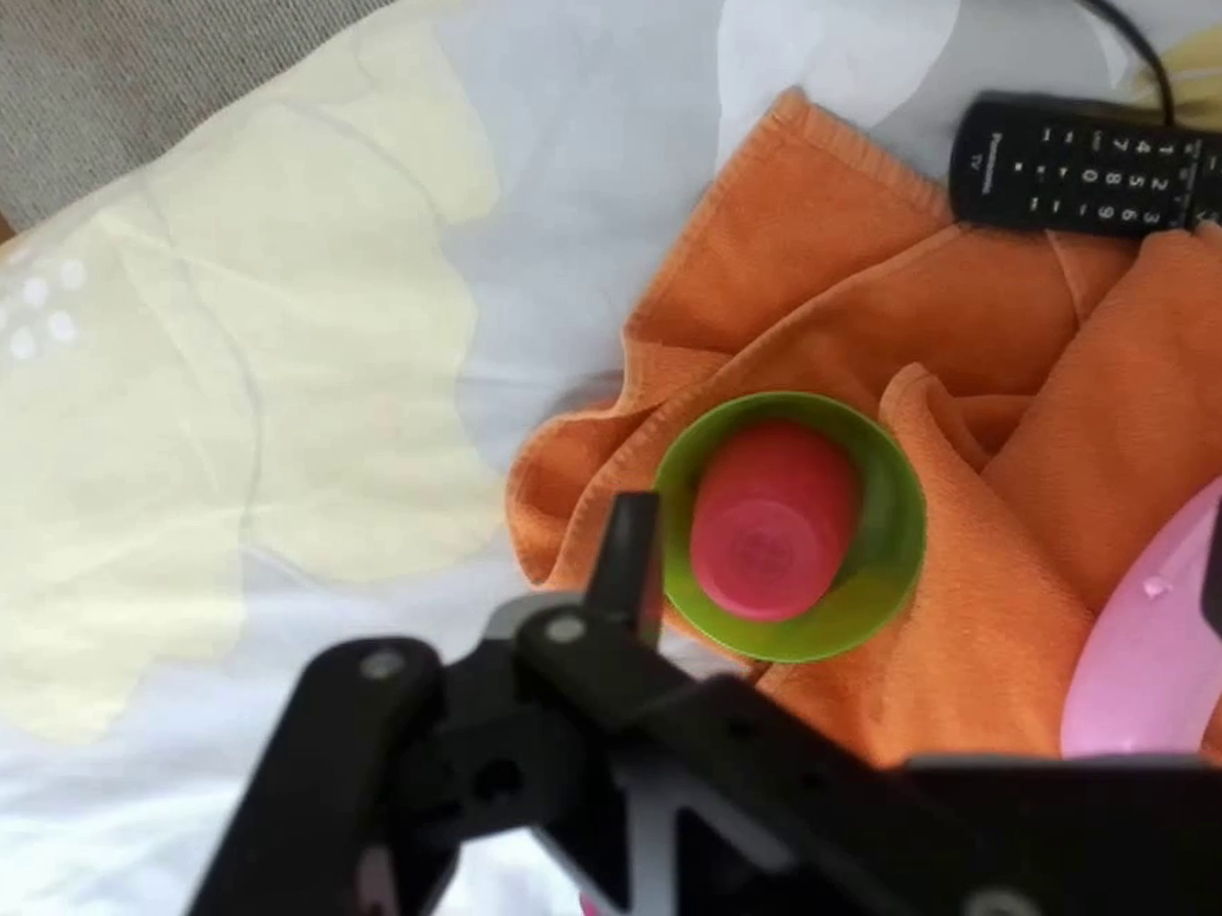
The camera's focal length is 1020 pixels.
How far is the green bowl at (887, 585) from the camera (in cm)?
44.4
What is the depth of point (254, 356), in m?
0.449
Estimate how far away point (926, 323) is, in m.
0.456
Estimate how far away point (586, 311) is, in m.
0.455
